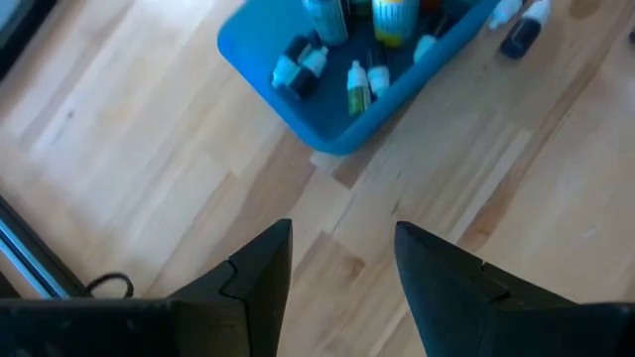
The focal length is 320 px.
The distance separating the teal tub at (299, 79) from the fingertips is 18.7 cm.
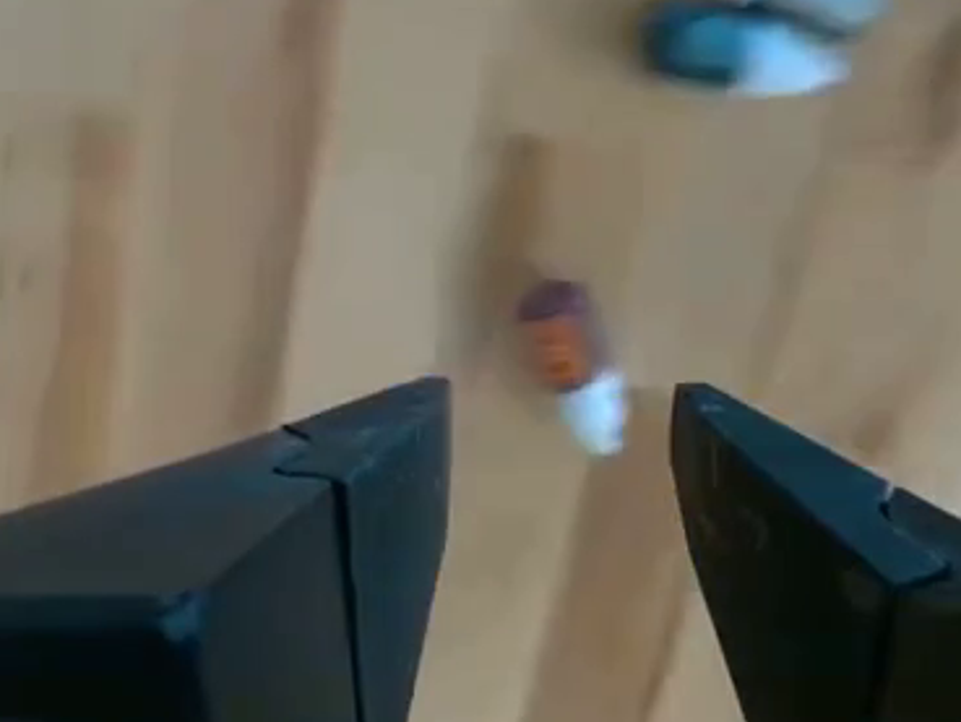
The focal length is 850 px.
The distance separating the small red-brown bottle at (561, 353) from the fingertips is 12.5 cm.
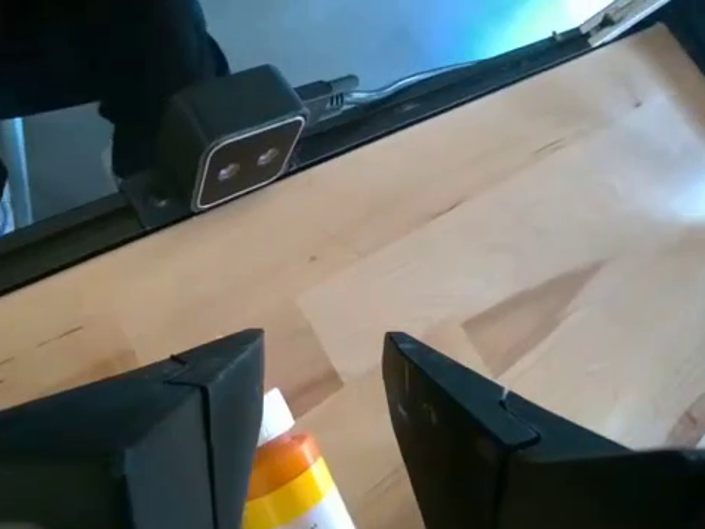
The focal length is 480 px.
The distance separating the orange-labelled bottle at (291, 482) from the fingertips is 6.7 cm.
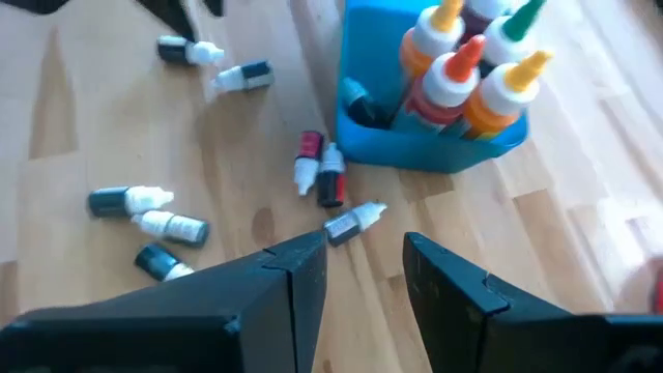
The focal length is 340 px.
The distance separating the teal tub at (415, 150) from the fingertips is 13.5 cm.
